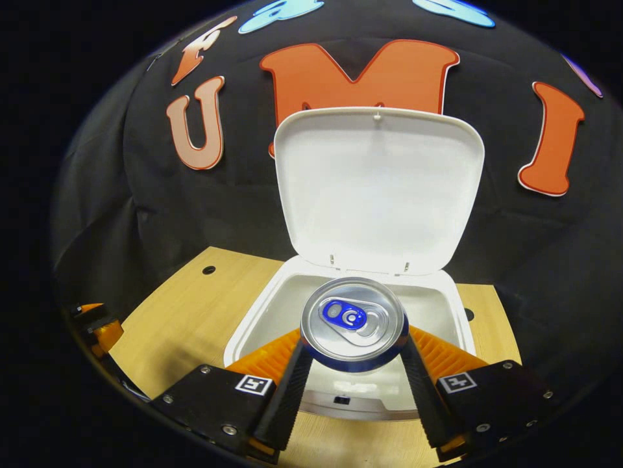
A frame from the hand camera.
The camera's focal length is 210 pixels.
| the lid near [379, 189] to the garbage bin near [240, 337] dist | 189 mm |
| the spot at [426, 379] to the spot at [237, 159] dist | 511 mm |
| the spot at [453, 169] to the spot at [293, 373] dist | 196 mm |
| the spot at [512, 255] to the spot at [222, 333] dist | 767 mm |
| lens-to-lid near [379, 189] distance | 171 mm |
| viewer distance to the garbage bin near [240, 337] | 149 mm |
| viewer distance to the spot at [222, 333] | 446 mm |
